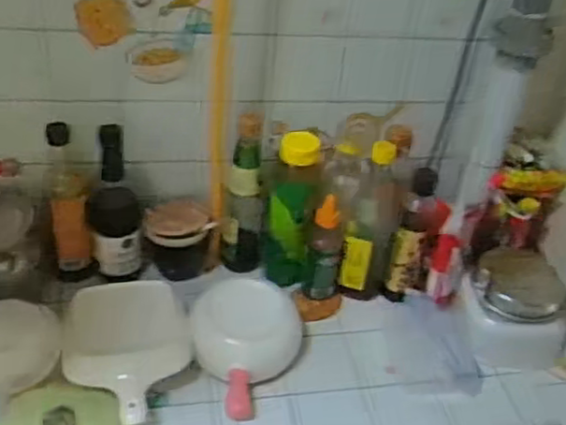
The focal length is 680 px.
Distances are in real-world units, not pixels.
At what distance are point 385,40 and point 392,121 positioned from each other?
123 millimetres

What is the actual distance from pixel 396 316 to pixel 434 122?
296 mm

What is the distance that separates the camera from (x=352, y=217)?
970 mm

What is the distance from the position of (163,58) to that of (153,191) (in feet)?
0.64

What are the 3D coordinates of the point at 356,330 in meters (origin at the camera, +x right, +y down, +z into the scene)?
(0.114, 0.182, 1.043)

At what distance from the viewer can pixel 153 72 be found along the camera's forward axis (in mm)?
914

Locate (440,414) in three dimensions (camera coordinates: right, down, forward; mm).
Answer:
(198, 254, 853)

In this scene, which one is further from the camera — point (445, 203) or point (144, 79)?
point (445, 203)

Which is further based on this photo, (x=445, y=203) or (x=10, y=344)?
(x=445, y=203)

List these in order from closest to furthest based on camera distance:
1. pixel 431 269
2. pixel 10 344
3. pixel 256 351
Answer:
pixel 10 344 → pixel 256 351 → pixel 431 269

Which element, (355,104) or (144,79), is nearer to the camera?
(144,79)

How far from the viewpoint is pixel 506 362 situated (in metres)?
0.96

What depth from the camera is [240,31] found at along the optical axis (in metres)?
0.91

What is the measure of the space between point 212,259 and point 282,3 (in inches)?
15.47

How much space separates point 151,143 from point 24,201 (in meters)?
0.18

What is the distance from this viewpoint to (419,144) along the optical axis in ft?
3.40

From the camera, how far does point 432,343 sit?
0.93 meters

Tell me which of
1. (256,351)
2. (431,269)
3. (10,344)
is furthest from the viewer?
(431,269)

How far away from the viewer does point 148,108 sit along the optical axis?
939 mm

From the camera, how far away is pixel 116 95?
0.93 metres

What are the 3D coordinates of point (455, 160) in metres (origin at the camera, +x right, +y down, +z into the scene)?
(0.261, -0.079, 1.027)

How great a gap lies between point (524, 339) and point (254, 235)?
406 millimetres

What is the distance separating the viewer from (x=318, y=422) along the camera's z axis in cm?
84.5
